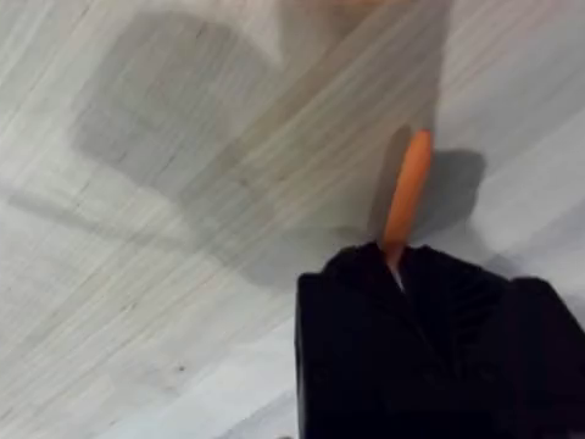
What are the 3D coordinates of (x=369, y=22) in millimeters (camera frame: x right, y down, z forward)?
(26, -67, 153)

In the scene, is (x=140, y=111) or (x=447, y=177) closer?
(x=140, y=111)

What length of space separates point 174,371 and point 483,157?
0.195m

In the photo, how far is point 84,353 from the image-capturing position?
23.4 centimetres

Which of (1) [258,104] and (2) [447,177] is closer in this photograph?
(1) [258,104]

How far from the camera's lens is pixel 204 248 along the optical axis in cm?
20.2

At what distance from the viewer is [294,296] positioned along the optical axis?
0.226 m

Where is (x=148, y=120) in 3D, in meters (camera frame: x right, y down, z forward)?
(-0.053, -0.037, 0.164)

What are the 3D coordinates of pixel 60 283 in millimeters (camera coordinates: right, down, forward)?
(-108, 30, 205)

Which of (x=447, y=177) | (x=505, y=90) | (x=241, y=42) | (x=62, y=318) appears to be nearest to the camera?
(x=241, y=42)

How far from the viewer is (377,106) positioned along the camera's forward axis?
17.1 centimetres

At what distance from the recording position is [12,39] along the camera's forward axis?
14.4 cm

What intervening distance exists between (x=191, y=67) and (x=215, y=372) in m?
0.173

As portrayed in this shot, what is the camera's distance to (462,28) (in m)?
0.157

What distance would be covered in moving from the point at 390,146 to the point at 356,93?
28mm

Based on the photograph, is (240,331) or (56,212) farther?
(240,331)

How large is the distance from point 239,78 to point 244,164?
1.36 inches

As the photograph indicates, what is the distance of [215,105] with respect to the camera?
16.4cm

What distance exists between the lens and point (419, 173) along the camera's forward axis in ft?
0.603

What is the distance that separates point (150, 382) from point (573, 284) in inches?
9.57

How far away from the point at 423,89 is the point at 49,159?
0.475ft

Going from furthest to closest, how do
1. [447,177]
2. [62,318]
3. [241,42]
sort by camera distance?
[62,318] > [447,177] > [241,42]

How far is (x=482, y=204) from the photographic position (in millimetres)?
204
